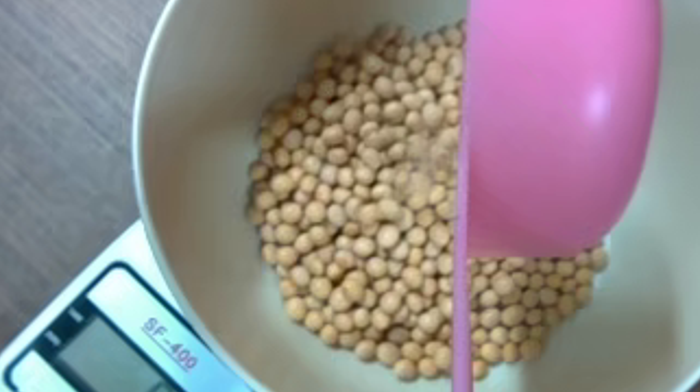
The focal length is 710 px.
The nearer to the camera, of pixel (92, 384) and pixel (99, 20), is pixel (92, 384).
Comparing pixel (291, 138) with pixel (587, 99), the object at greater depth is pixel (291, 138).
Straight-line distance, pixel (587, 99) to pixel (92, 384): 0.20 m.
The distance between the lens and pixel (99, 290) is 0.25 m.
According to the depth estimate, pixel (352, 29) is 0.24 m from the camera.
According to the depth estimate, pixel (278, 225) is 0.22 m from the camera.
